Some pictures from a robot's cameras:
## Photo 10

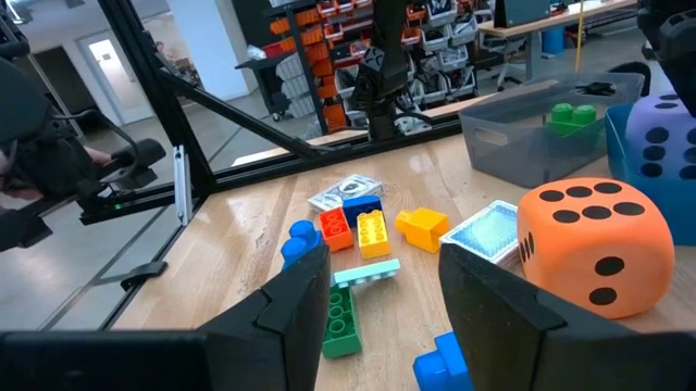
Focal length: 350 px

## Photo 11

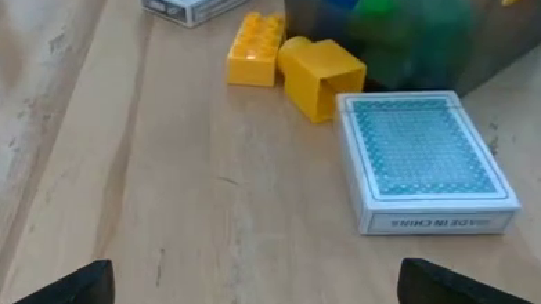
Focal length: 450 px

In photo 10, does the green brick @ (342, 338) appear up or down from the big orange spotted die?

down

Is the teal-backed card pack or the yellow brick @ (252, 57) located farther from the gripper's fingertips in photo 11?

the yellow brick

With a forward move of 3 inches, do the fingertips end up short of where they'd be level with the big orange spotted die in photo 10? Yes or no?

yes

